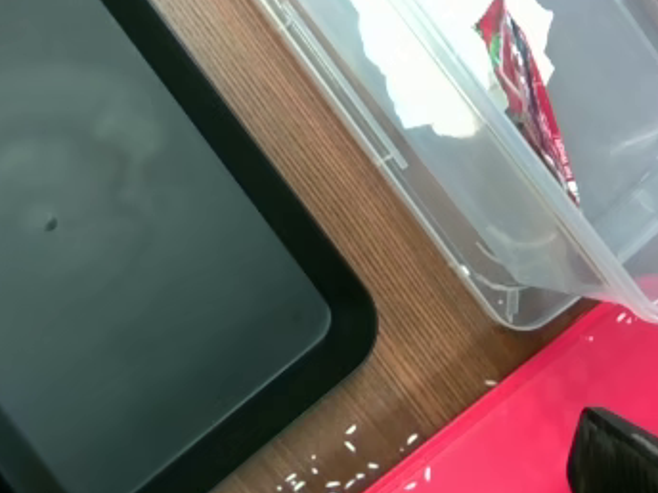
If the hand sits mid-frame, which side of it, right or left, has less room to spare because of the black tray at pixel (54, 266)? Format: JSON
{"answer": "left"}

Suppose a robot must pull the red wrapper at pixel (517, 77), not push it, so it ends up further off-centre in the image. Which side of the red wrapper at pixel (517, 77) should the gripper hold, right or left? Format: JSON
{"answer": "right"}

